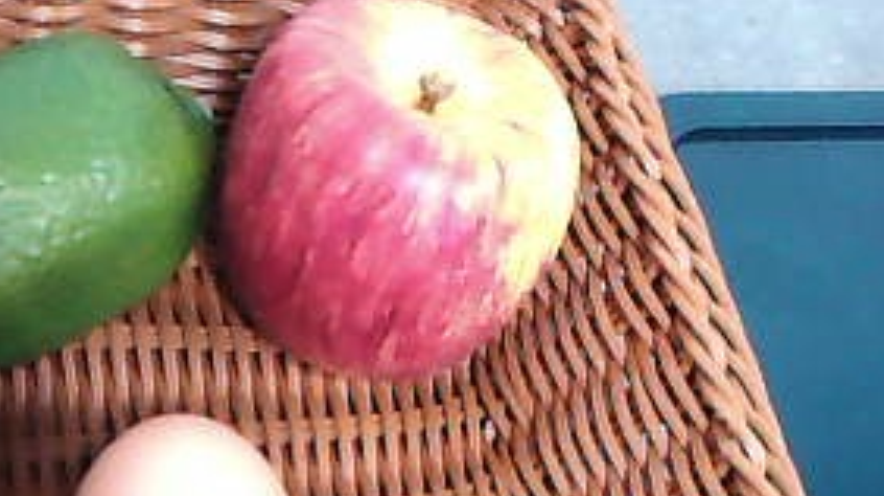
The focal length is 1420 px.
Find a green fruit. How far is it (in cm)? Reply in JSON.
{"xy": [23, 193], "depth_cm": 25.2}
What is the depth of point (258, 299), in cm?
28.9
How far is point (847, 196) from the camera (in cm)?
40.1
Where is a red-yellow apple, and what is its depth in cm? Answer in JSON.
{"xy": [399, 174], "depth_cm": 25.9}
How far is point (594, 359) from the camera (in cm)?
30.4
